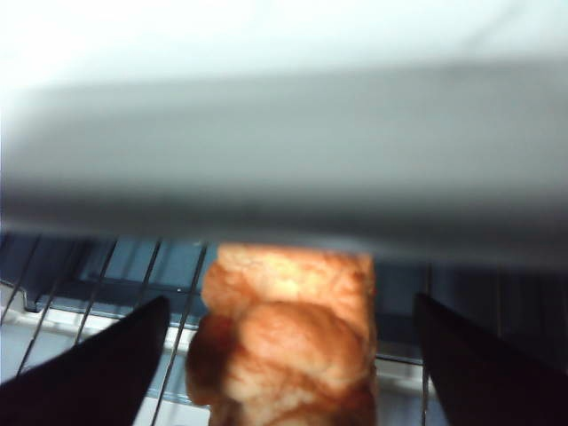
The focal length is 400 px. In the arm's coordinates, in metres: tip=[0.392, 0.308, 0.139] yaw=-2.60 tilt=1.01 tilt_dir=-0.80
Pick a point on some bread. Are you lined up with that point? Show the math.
Bread: pixel (288, 347)
Spot straight below the gripper: (294, 307)
Offset right in the picture: about 0.006 m
Offset up in the picture: about -0.017 m
Picture right, in the arm's axes = (cos(yaw), sin(yaw)) = (cos(-2.60), sin(-2.60)) = (-0.857, -0.516)
Picture up, in the arm's axes = (-sin(yaw), cos(yaw)) = (0.516, -0.857)
Move = offset right * picture right + offset up * picture up = 0.006 * (-0.857, -0.516) + (-0.017) * (0.516, -0.857) = (-0.014, 0.011) m
Goal = tip + move = (0.392, 0.308) + (-0.014, 0.011) = (0.378, 0.319) m
Length of the move = sqrt((-0.014)^2 + 0.011^2) = 0.018 m
Lined up (within 0.02 m)? 0.018 < 0.02, so yes
